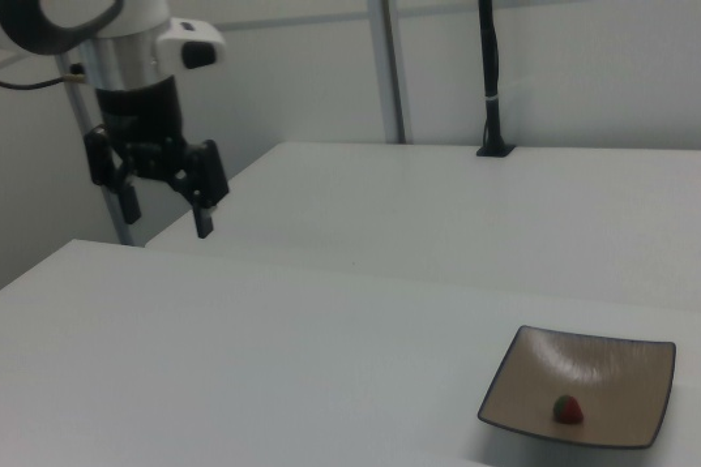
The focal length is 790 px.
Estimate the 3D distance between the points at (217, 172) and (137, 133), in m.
0.085
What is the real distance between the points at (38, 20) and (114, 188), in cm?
25.3
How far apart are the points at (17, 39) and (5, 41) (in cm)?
1.3
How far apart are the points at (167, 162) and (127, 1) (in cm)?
15.9
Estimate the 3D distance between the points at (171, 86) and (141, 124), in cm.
4.6
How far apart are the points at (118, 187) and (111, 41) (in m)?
0.181
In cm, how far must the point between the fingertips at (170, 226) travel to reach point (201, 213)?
5.8
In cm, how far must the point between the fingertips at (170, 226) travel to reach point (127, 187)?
6.1
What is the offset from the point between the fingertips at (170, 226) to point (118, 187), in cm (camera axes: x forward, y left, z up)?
-2.2, 5.0, 3.8
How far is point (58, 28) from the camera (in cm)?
60.5
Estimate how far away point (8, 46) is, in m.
0.615
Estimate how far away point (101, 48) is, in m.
0.687
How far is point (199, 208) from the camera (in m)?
0.798
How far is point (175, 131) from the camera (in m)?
0.762
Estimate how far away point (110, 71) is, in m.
0.699
